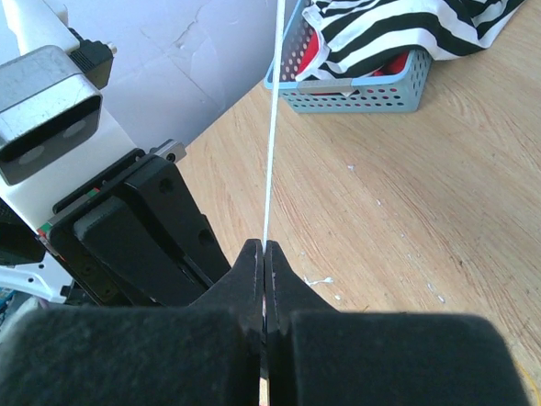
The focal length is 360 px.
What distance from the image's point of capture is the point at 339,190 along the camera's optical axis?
0.479 metres

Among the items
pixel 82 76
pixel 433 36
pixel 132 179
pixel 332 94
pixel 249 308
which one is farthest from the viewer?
pixel 332 94

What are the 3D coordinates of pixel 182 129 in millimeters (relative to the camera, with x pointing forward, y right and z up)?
(768, -187, 155)

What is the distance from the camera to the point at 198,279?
17.4 centimetres

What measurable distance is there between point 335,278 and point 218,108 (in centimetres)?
48.3

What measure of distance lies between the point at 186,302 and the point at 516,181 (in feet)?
1.166

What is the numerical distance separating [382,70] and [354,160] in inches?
4.67

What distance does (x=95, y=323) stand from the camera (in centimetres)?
3.3

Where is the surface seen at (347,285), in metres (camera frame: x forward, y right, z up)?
(0.417, 0.090, -0.096)

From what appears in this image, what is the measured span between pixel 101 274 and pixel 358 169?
0.374 m

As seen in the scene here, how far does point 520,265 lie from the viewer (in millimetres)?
330

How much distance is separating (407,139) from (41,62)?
417mm

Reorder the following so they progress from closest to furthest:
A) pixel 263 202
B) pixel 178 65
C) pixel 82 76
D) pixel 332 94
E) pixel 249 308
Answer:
1. pixel 249 308
2. pixel 82 76
3. pixel 332 94
4. pixel 263 202
5. pixel 178 65

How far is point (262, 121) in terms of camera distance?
24.81 inches

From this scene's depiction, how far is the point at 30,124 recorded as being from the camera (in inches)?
4.57

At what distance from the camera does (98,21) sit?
571 millimetres

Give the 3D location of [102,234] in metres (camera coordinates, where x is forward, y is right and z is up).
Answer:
(0.147, -0.069, -0.013)

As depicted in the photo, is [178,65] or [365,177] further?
[178,65]

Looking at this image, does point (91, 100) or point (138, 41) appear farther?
point (138, 41)

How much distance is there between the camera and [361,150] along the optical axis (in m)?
0.487

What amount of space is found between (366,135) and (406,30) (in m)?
0.139

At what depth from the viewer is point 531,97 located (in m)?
0.388

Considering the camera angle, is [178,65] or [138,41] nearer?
[138,41]
